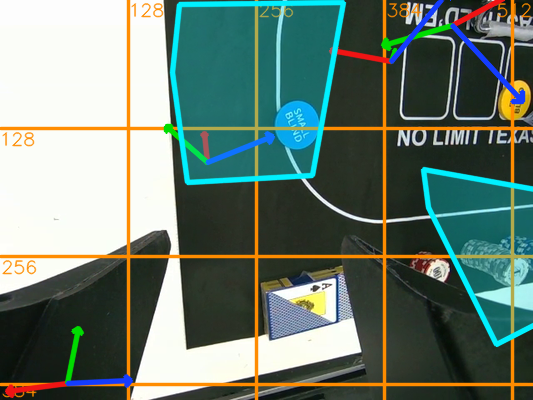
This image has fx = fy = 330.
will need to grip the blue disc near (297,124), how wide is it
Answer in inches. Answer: 2.0 in, roughly.
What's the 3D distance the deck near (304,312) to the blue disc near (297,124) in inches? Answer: approx 8.5 in
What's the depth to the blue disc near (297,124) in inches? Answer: That's 13.7 in.
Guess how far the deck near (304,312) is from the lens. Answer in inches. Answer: The deck near (304,312) sits about 15.1 in away.
